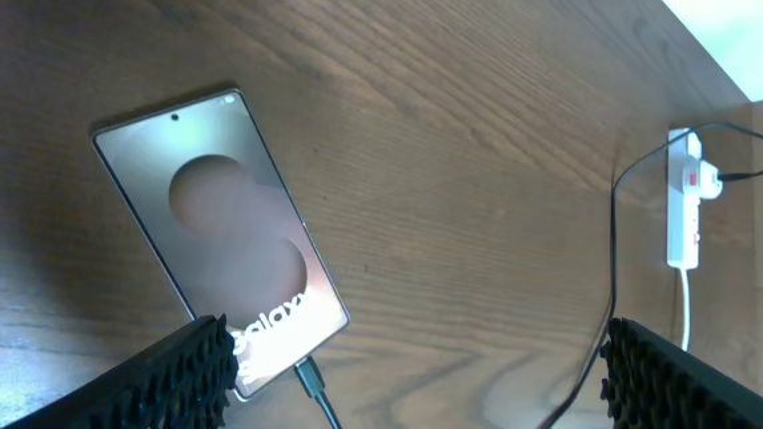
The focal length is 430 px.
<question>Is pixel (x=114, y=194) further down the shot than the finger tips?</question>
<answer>no</answer>
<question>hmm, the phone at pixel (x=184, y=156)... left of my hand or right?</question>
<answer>left</answer>
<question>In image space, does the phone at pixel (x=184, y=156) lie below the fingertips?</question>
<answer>no</answer>
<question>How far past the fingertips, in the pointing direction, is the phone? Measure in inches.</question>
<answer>approximately 5.6 inches</answer>
